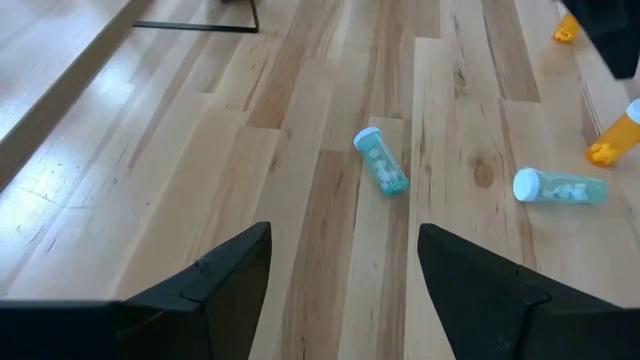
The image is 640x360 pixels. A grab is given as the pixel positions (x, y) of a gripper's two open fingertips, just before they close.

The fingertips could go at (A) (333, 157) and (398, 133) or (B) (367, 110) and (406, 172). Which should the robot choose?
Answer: A

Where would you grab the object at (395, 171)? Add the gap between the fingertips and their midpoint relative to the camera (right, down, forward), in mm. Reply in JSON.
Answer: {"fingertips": [[353, 132], [406, 202]], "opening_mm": 90, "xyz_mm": [51, -16, 296]}

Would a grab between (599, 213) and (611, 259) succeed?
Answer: No

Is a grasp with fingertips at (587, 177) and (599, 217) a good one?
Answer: Yes

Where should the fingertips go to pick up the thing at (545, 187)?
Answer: [[543, 161], [565, 226]]

